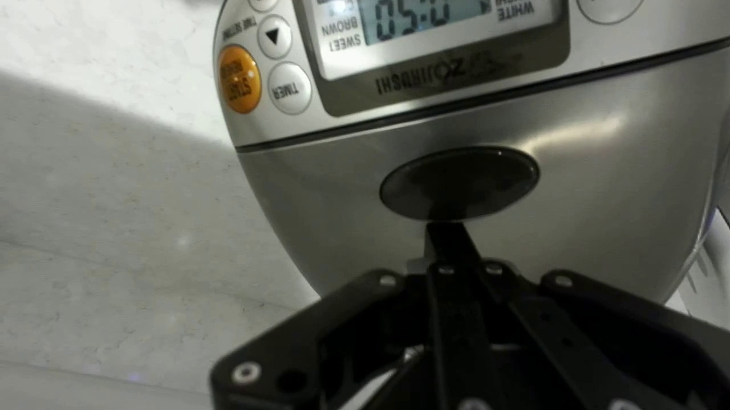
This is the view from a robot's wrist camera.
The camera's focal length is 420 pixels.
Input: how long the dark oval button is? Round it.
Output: 6 centimetres.
